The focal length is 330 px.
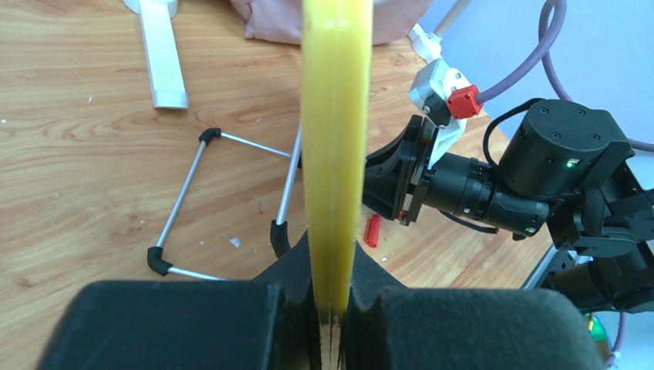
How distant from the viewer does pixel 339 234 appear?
0.207 feet

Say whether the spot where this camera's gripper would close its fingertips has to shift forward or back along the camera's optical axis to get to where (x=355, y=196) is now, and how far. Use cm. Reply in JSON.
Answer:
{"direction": "back", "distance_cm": 9.0}

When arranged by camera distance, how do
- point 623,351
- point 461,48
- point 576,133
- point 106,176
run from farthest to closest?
1. point 461,48
2. point 623,351
3. point 106,176
4. point 576,133

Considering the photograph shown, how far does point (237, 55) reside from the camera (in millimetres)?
435

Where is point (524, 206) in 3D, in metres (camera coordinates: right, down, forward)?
(0.167, 0.016, 0.288)

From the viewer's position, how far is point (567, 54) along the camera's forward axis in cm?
64.3

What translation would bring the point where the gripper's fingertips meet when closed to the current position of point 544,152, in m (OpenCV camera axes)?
(0.154, -0.045, 0.089)

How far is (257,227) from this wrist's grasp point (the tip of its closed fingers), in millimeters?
188

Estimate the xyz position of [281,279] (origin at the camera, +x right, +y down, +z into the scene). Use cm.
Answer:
(-1.3, 2.3, 8.4)

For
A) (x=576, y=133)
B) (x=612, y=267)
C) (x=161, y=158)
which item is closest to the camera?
(x=576, y=133)

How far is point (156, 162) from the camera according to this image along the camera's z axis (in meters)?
0.308

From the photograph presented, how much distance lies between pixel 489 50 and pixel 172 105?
27.41 inches

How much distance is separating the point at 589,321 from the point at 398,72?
503mm

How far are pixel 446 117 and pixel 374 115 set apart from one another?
0.867 feet

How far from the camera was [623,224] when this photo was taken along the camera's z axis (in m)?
0.273

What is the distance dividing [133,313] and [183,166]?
31.4 centimetres

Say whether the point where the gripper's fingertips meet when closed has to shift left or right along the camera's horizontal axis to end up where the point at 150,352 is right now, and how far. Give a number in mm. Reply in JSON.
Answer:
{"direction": "left", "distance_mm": 16}

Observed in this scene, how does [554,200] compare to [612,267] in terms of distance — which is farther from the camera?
[612,267]

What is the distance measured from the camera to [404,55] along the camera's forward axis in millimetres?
668

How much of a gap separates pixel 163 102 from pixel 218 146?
66mm

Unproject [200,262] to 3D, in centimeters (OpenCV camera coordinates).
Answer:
(-11.2, 6.3, 28.1)

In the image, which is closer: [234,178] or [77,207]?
[77,207]

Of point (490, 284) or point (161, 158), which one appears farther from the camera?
point (490, 284)

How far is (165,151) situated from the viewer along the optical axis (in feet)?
1.042

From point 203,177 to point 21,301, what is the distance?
0.157 metres

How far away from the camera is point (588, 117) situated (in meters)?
0.243

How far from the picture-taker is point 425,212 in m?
0.449
